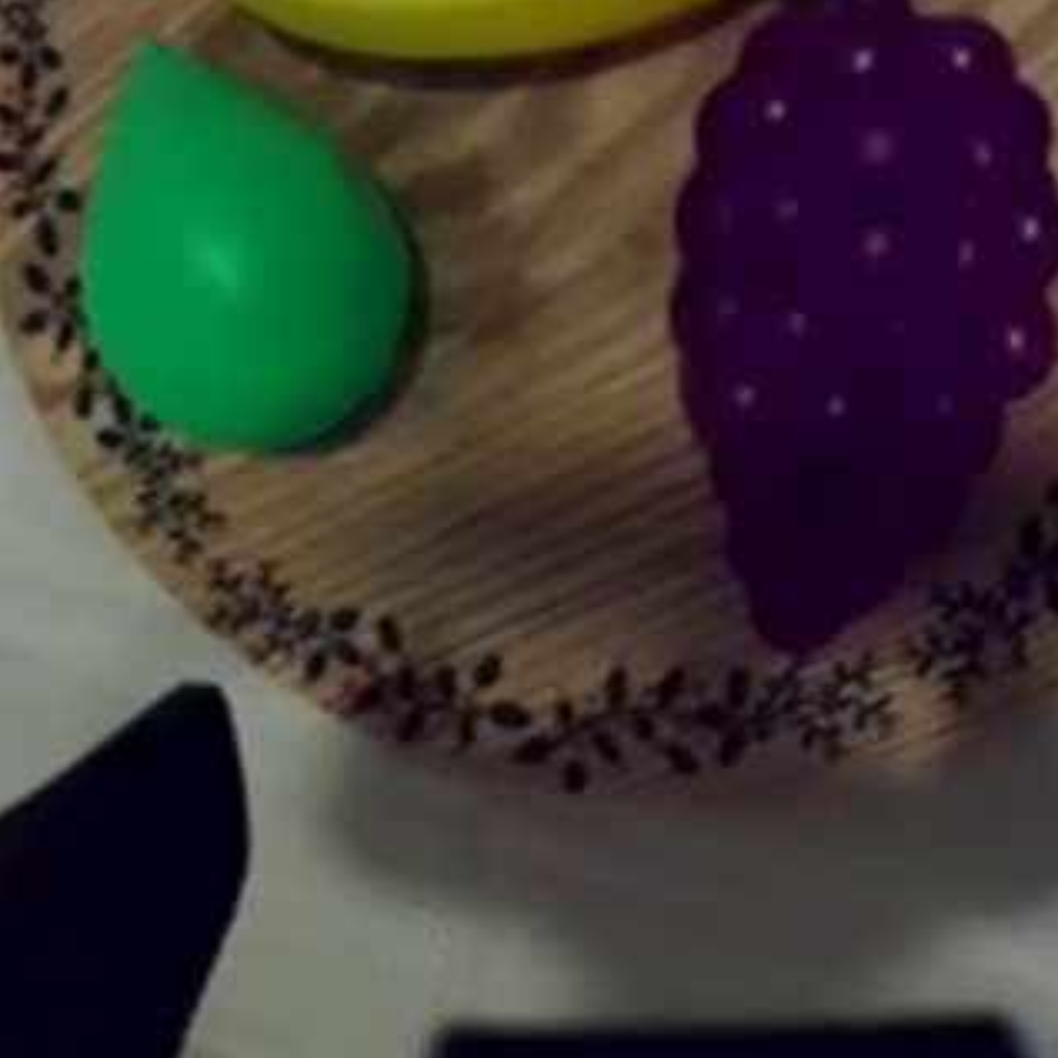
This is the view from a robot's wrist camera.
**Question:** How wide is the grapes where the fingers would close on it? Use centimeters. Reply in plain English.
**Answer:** I'd say 6.4 centimetres.

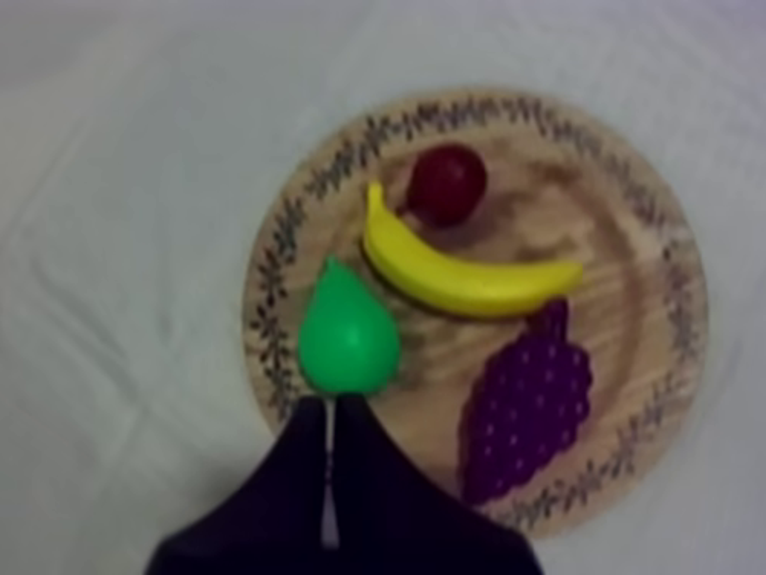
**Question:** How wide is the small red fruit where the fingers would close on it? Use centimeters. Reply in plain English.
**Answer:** I'd say 4.8 centimetres.

